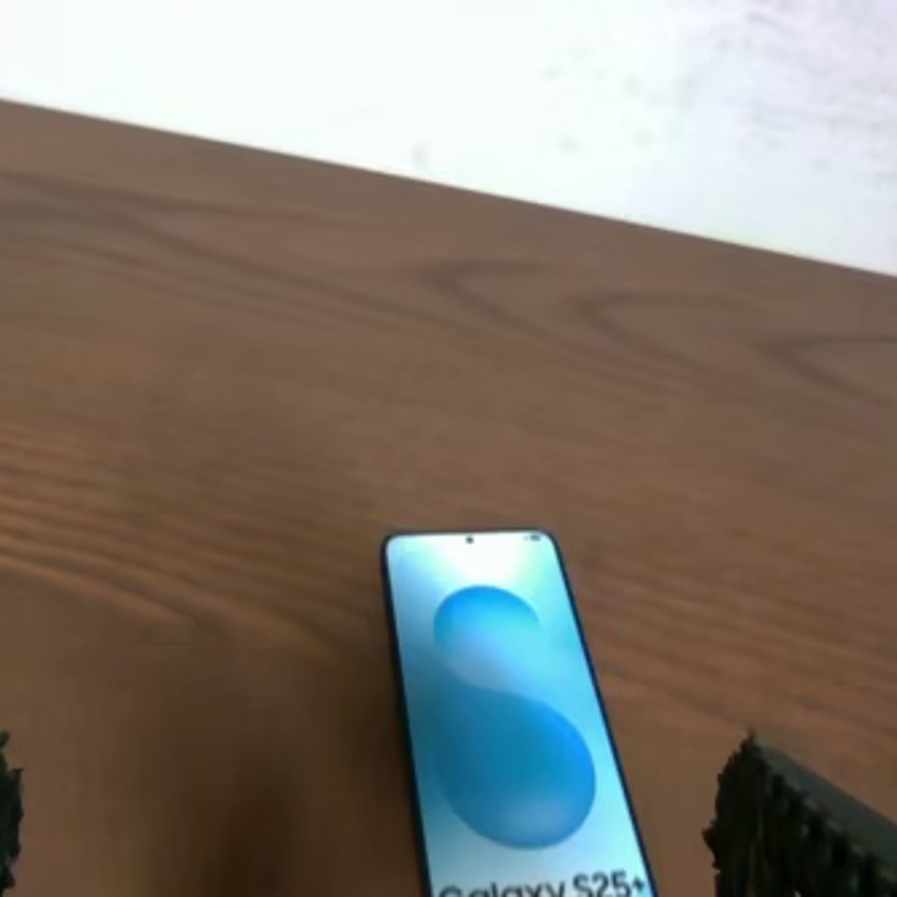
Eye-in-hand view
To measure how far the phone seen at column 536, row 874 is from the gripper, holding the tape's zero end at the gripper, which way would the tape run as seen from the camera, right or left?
right
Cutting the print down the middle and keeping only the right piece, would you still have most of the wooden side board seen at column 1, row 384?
no
